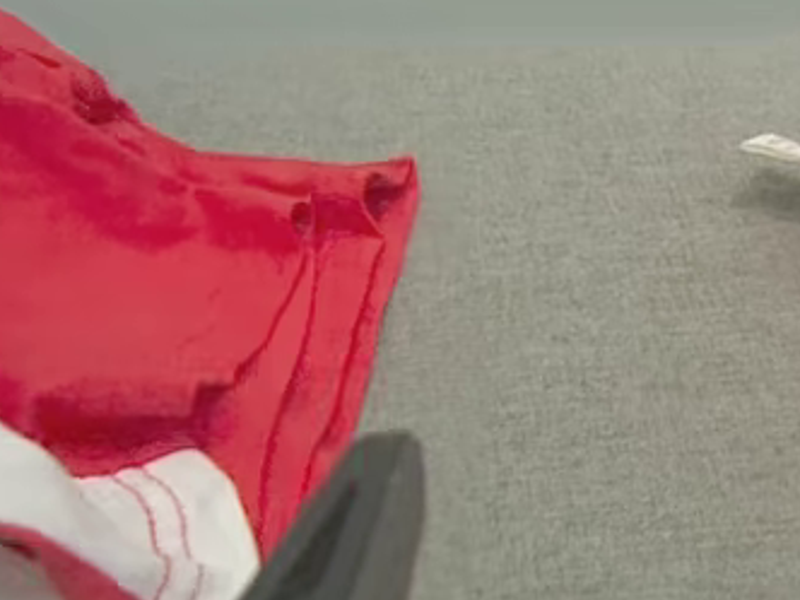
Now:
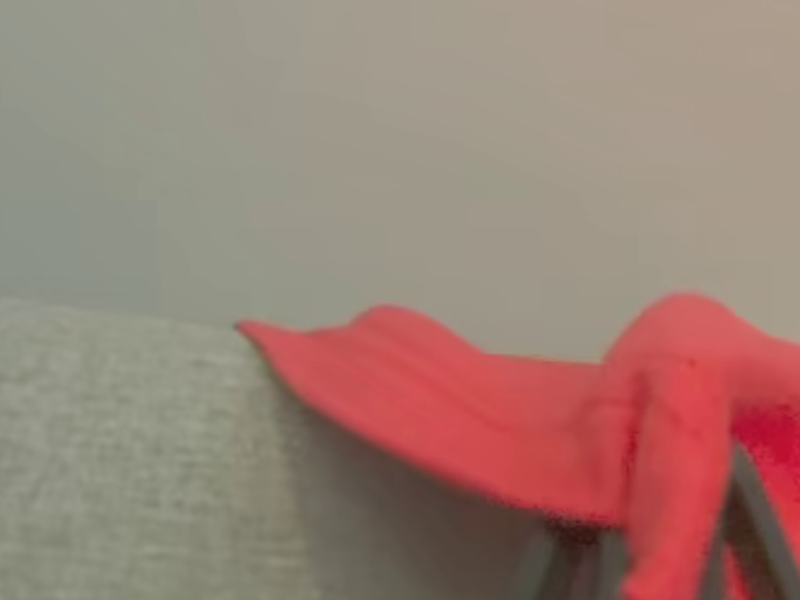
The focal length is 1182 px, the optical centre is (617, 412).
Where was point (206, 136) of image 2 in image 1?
[324, 39]
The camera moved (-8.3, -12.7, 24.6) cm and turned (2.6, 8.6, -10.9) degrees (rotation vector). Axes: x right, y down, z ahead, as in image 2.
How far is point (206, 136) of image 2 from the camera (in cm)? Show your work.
Match in image 1: (324, 39)
Lens distortion: small
With the camera's turn undone = (324, 39) rotated by (-2.6, -8.6, 10.9) degrees = (209, 15)
Parallax in y = 15 − 136 = -121 px
Pixels from centre = 15 − 412 = -397 px
Depth = (focal length × move down − pixels from centre × move ahead) ÷ parallax = (1182 × (-12.7) − (-397) × 24.6) ÷ (-121) = (-15011.4 − (-9766.2)) ÷ (-121) = -5245.2 ÷ (-121) = 43.3 cm
